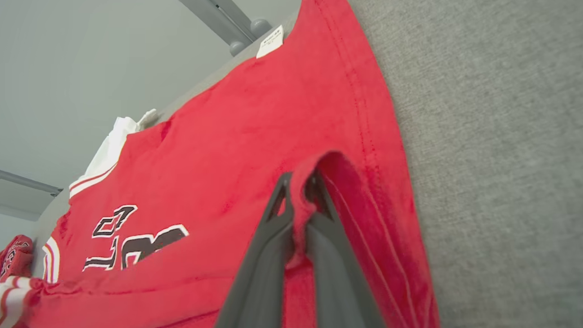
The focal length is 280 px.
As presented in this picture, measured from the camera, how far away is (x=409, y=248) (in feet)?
0.33

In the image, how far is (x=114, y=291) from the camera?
0.17 m

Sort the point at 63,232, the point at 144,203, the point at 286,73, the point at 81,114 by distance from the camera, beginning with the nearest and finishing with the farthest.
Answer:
1. the point at 286,73
2. the point at 144,203
3. the point at 63,232
4. the point at 81,114

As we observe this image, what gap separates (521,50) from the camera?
0.361 feet

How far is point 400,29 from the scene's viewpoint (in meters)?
0.15

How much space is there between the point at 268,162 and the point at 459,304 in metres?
0.11

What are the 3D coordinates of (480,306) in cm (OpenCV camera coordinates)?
(5.8, 4.4, 8.6)

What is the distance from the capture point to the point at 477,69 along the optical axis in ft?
0.39

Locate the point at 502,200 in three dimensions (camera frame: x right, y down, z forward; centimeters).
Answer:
(7.1, 1.2, 9.4)

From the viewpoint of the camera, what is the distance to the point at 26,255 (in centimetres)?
39.4

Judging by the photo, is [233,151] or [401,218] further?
[233,151]

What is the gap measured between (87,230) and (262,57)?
9.46 inches

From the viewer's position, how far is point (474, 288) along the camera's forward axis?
8.9cm

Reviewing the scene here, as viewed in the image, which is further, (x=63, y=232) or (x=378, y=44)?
(x=63, y=232)

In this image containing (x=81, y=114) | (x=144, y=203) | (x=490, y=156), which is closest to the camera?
(x=490, y=156)

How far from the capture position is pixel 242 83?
8.60 inches

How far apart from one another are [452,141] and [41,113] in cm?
99.5

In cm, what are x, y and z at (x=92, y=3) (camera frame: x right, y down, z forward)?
(-38.1, -30.7, 50.7)

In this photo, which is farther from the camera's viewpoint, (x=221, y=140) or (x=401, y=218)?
(x=221, y=140)

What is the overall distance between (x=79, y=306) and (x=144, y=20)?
1.797ft

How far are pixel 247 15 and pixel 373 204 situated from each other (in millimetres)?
567

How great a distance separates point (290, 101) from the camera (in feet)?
0.57

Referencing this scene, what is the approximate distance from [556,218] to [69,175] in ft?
4.26
